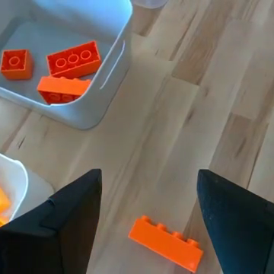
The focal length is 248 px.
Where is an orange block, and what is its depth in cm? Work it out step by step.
Position in the image: (165, 243)
Endpoints: (133, 224), (200, 260)
Apparent span = √((200 - 133)² + (260 - 224)²) = 76 px
Physical span ≈ 6.5 cm
Distance from the camera = focal length × physical span / apparent span = 248 × 6.5 / 76 = 21.2 cm
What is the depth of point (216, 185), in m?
0.090
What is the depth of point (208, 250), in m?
0.239
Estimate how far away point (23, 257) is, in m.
0.041
